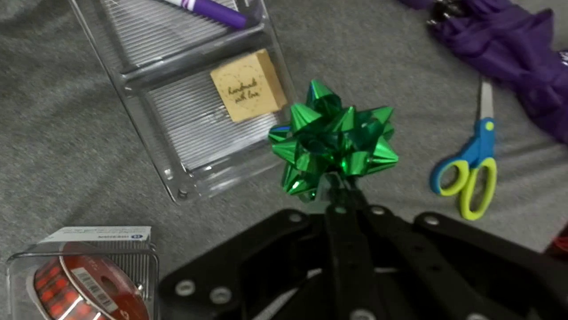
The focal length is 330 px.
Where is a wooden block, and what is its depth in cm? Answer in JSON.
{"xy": [245, 78], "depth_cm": 28.3}
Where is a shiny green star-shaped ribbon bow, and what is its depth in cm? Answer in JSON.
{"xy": [334, 138], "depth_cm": 15.7}
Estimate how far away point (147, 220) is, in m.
0.322
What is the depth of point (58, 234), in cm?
27.5
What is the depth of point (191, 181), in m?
0.323
